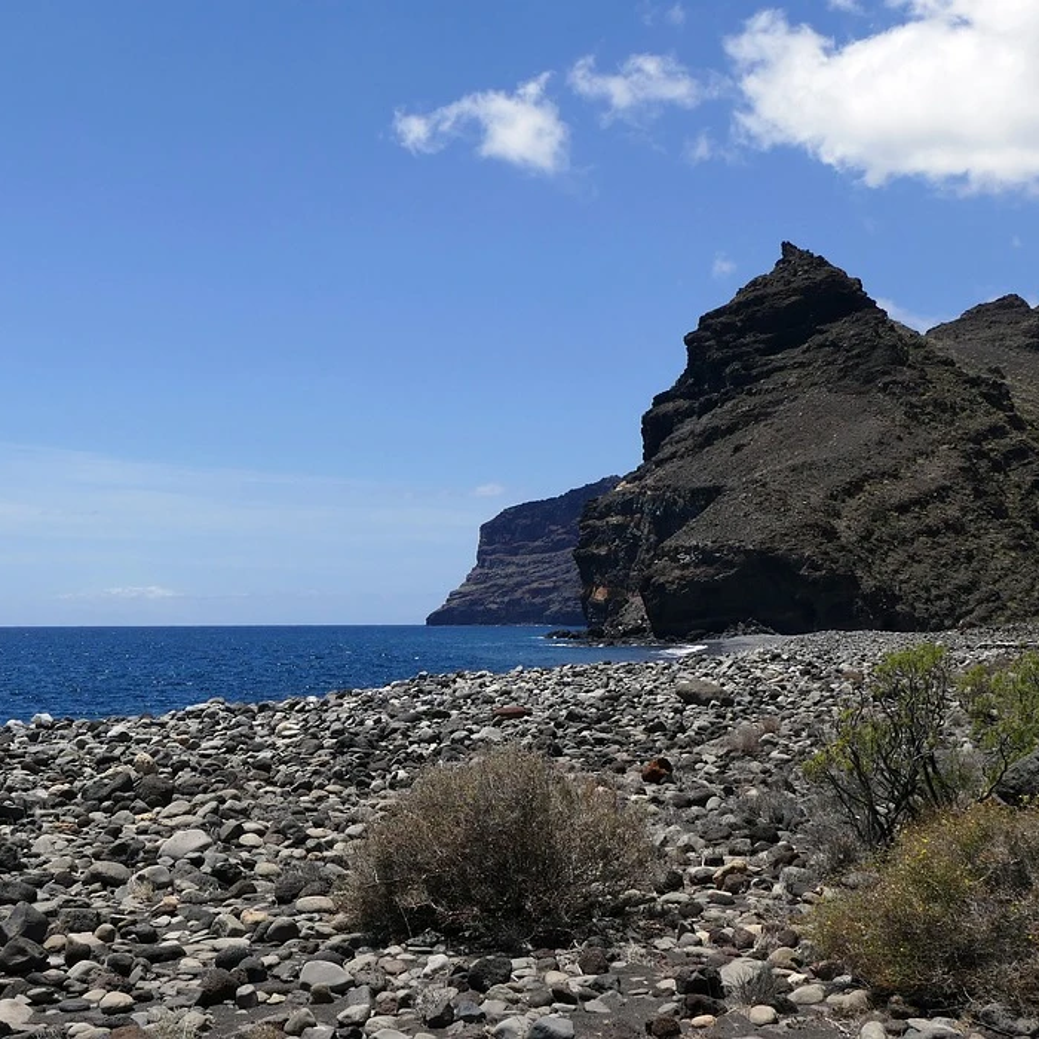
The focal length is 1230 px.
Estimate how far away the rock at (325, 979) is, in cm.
674.2
